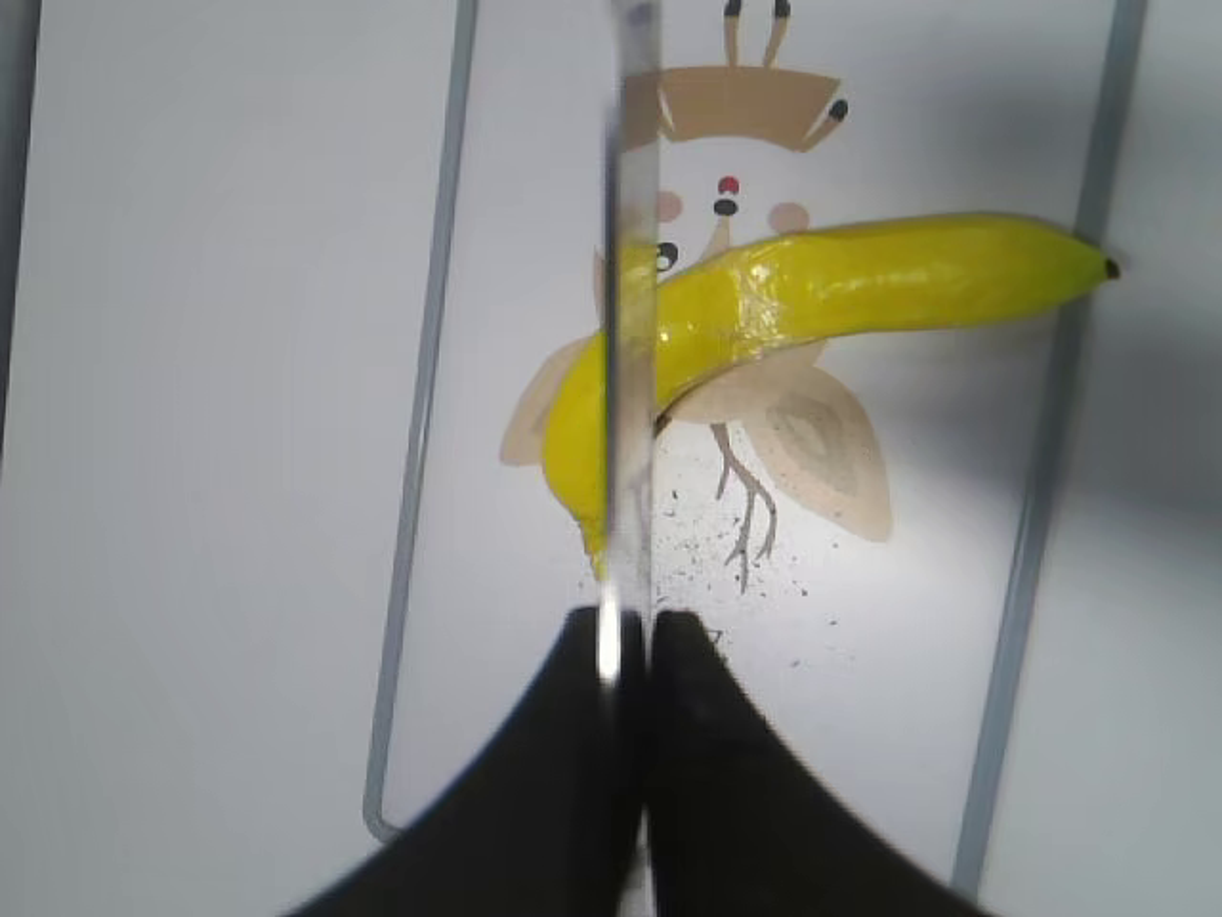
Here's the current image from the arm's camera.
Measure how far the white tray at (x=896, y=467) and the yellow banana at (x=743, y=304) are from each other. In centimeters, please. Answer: A string stretched from the white tray at (x=896, y=467) to the yellow banana at (x=743, y=304) would measure 7.3 centimeters.
